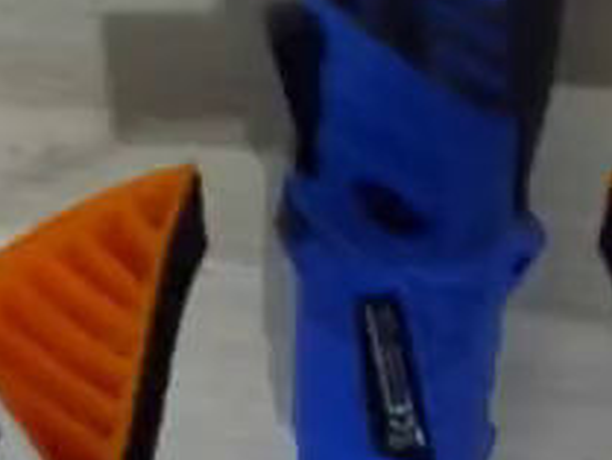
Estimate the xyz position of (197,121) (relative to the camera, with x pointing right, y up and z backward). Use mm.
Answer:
(-24, 25, -244)

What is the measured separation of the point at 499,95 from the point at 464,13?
0.064ft

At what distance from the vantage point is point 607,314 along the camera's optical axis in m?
0.273

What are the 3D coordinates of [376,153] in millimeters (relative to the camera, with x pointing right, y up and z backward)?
(14, 15, -204)

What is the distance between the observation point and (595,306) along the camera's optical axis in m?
0.271

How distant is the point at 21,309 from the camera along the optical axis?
0.486 ft

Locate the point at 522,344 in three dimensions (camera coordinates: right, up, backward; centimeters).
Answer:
(5.7, -3.0, -28.1)

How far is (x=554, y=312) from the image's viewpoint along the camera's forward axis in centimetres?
27.3

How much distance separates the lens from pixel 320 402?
0.808 feet

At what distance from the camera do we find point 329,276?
0.729ft

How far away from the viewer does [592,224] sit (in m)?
0.255

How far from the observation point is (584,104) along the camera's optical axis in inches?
9.22

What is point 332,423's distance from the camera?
246 mm

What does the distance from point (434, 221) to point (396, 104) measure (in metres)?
0.026
